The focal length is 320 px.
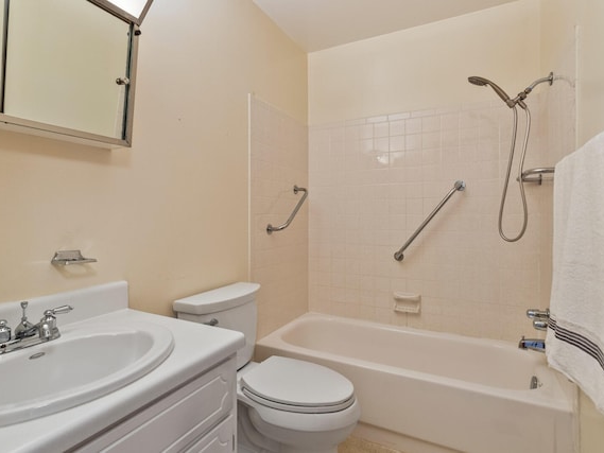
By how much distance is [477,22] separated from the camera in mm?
1992

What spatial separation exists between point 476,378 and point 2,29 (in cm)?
250

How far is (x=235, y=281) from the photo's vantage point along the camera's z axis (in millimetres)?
1723

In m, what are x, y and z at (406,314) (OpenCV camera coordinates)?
(0.70, 0.59, 2.20)

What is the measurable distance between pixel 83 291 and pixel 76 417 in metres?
0.57

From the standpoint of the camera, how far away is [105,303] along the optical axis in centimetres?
107

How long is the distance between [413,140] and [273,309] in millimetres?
1430

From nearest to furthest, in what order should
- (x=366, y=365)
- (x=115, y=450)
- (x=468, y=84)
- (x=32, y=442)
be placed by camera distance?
(x=32, y=442)
(x=115, y=450)
(x=366, y=365)
(x=468, y=84)

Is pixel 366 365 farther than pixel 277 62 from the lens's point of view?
No

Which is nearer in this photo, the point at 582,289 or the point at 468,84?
the point at 582,289

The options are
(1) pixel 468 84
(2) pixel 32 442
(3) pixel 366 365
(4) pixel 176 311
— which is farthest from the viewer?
(1) pixel 468 84

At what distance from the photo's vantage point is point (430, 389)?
1.50 m

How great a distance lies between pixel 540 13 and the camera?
184cm

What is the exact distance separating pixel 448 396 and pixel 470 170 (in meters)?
1.29

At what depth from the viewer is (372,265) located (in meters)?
2.29

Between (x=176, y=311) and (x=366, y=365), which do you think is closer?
(x=176, y=311)

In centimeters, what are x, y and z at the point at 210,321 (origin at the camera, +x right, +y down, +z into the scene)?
(-38, 40, 134)

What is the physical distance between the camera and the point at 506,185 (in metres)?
1.81

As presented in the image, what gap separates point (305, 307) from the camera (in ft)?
8.05

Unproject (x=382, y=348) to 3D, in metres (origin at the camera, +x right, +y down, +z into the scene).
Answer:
(0.53, 0.81, 2.17)

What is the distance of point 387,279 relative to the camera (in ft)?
7.36

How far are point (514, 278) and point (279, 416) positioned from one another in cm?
156

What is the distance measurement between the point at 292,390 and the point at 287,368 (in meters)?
0.19
